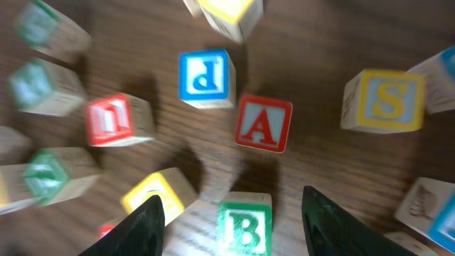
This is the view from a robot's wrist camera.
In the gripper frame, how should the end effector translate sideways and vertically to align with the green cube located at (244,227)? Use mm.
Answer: 11 millimetres to the right / 33 millimetres down
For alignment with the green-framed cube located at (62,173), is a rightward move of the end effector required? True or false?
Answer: false
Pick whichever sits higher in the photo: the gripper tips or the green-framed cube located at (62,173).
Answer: the green-framed cube located at (62,173)
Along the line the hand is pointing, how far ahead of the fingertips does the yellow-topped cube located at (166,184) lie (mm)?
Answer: 40 millimetres
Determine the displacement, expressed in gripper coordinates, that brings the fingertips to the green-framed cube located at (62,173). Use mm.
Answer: 110 millimetres to the left / 21 millimetres down / 55 millimetres forward
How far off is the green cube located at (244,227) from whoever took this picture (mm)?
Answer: 128 millimetres
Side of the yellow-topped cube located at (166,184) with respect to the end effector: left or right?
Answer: left
